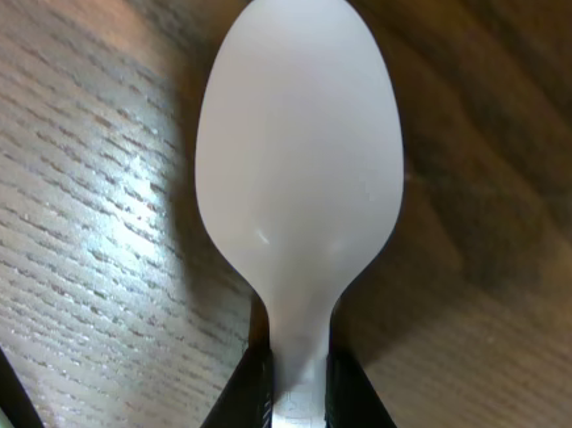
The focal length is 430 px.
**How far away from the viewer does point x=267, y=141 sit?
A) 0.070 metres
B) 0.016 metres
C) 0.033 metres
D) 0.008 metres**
A

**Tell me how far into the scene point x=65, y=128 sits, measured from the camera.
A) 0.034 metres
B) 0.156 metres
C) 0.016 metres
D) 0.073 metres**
D

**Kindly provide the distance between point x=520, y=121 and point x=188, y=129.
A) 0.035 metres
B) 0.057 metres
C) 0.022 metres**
B

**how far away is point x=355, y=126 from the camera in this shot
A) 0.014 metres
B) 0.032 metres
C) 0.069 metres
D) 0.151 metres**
C

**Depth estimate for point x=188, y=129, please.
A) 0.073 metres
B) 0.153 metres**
A

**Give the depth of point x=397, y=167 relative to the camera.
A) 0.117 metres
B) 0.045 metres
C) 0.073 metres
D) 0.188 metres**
C

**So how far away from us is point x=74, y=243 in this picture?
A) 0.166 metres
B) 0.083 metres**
B

